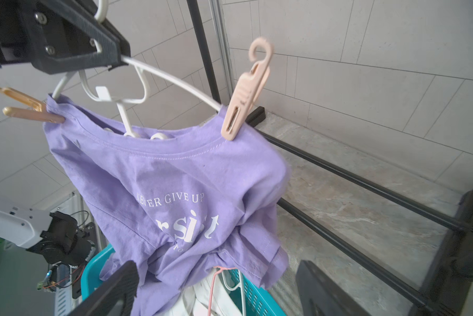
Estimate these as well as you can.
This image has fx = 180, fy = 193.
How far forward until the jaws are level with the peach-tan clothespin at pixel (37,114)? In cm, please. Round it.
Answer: The remaining forward travel before the fingers are even with the peach-tan clothespin at pixel (37,114) is 15cm.
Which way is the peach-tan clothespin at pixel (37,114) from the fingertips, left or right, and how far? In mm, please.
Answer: The off-center distance of the peach-tan clothespin at pixel (37,114) from the gripper centerline is 214mm to the left.
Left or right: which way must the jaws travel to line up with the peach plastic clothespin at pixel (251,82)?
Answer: Measured against the claw, the peach plastic clothespin at pixel (251,82) lies right.
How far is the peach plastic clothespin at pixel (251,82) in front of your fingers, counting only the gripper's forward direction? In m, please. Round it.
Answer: Only counting the approach direction, the peach plastic clothespin at pixel (251,82) is forward of the fingertip plane by 0.07m.
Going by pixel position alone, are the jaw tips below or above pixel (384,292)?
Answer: In the camera image, the jaw tips are above pixel (384,292).
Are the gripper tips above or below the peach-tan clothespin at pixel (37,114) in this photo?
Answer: In the photo, the gripper tips are below the peach-tan clothespin at pixel (37,114).
